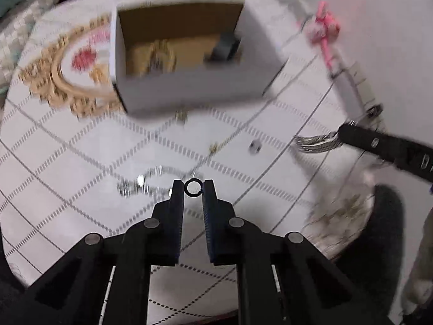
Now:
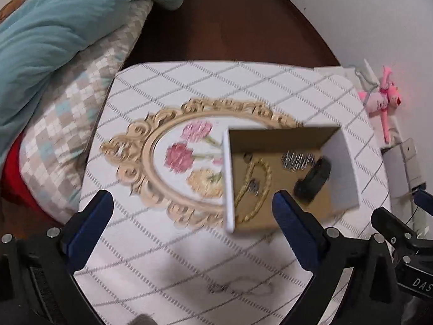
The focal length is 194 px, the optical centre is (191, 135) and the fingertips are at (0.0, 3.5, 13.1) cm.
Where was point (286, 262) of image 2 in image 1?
[214, 147]
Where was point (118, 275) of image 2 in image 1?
[32, 194]
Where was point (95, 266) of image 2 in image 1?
[11, 189]
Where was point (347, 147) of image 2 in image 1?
[255, 14]
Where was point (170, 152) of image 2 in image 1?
[76, 58]
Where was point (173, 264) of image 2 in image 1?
[79, 166]
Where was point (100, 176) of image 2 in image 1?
[17, 98]
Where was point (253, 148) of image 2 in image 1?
[153, 34]
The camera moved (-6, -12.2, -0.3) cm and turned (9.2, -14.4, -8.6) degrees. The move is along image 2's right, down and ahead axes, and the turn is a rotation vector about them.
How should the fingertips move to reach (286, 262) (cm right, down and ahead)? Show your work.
Match in image 1: (214, 147)
Lens distortion: too large to triangulate
Depth ≈ 20.0 cm
Right of the camera ≈ 13.1 cm
Down from the camera ≈ 17.6 cm
From the fingertips = (right, down, depth) − fingertips = (13.1, 17.6, 20.0) − (0.0, 3.5, 13.1) = (13.1, 14.1, 6.9) cm
Between the fingers? no
